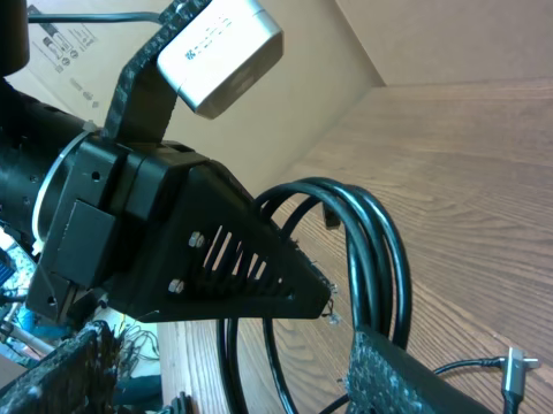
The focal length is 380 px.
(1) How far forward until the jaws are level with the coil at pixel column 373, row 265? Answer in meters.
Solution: roughly 0.026 m
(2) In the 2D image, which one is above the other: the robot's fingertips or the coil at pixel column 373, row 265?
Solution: the coil at pixel column 373, row 265
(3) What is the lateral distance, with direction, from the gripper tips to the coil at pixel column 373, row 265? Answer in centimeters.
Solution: right 4.2 cm
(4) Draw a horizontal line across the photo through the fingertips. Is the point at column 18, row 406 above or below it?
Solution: below
